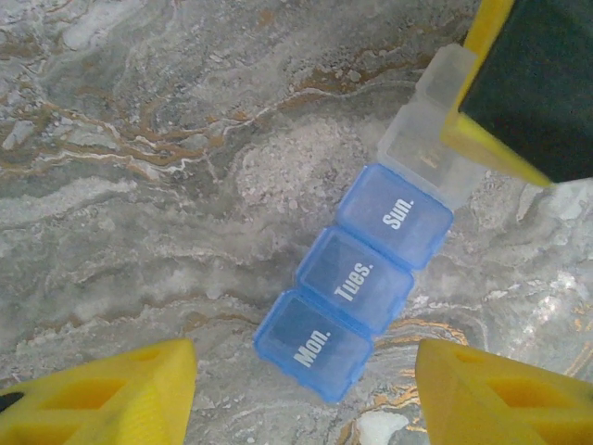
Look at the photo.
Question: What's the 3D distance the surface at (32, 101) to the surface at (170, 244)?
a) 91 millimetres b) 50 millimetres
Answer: a

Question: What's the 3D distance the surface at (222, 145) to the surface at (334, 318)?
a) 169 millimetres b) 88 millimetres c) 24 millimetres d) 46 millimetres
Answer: b

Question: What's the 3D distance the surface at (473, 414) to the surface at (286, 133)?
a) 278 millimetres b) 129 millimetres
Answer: b

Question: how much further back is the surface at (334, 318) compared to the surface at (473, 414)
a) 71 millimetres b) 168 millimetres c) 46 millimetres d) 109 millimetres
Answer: a

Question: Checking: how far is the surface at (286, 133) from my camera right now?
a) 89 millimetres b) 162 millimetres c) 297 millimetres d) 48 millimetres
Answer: b

